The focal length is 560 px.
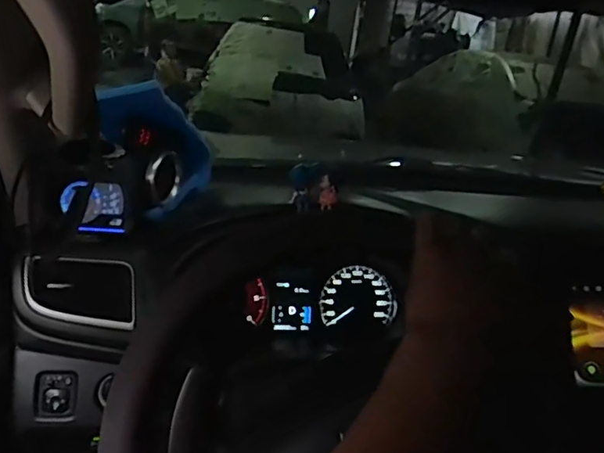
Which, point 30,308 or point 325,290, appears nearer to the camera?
point 30,308

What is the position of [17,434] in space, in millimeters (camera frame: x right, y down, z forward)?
(-289, 212, 546)

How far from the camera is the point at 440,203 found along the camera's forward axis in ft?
2.969

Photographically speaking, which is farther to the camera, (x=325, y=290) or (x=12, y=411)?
(x=325, y=290)

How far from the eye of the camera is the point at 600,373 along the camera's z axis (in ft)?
2.039

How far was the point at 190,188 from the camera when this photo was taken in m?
0.697

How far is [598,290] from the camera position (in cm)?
63.7

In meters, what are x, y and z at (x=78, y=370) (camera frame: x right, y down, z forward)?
(-0.239, 0.154, 0.578)

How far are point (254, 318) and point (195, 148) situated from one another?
235mm

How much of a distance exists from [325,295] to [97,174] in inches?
12.47

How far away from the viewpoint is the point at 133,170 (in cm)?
62.4

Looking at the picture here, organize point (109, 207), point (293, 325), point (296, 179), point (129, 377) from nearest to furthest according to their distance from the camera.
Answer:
1. point (129, 377)
2. point (296, 179)
3. point (109, 207)
4. point (293, 325)

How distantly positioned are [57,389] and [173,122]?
325mm

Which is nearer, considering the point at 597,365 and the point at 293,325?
the point at 597,365

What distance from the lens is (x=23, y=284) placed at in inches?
22.67

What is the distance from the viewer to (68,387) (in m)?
0.572

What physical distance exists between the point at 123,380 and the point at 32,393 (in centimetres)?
22.9

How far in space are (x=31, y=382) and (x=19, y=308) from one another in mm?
79

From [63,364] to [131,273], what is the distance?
0.119m

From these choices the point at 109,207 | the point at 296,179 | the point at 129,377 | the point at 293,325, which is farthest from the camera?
the point at 293,325

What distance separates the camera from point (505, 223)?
0.883 m

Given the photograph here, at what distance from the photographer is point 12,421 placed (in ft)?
1.798

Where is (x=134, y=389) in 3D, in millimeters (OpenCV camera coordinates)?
(-123, 119, 398)
